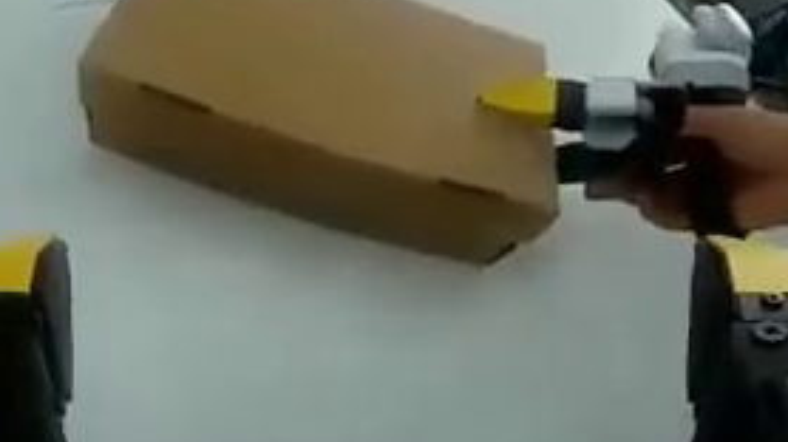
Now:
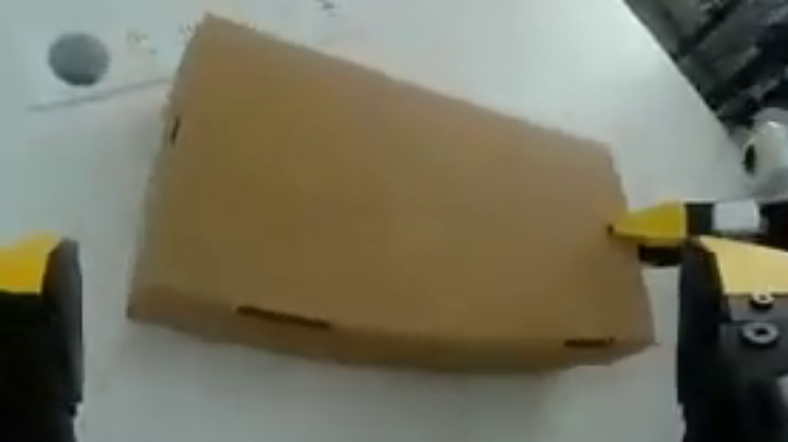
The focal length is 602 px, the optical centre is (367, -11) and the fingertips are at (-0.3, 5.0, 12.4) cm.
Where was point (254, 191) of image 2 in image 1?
[181, 20]
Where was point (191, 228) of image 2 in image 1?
[127, 37]
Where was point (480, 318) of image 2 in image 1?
[355, 139]
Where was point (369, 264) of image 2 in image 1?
[262, 79]
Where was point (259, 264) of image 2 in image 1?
[175, 66]
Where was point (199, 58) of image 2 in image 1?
out of view
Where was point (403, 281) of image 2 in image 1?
[289, 97]
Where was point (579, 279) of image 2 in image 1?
[468, 137]
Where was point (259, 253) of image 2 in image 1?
[173, 57]
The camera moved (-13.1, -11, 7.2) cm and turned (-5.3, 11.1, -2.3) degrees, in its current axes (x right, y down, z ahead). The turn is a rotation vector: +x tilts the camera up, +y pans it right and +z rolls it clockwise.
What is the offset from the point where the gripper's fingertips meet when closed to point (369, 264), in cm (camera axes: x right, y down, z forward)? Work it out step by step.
Match in image 1: (262, 79)
Lens distortion: too large to triangulate
Depth: about 25.9 cm
Right of the camera: about 0.1 cm
Down from the camera: about 12.8 cm
From the fingertips = (right, down, depth) - fingertips = (0.1, 12.8, 25.9) - (-0.3, 5.0, 12.4) = (0.4, 7.8, 13.5) cm
Between the fingers? no
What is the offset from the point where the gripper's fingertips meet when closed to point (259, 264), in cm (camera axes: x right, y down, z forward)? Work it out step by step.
Match in image 1: (175, 66)
Lens distortion: too large to triangulate
Depth: about 23.6 cm
Right of the camera: about -4.6 cm
Down from the camera: about 11.8 cm
From the fingertips = (right, down, depth) - fingertips = (-4.6, 11.8, 23.6) - (-0.3, 5.0, 12.4) = (-4.3, 6.8, 11.2) cm
Between the fingers? no
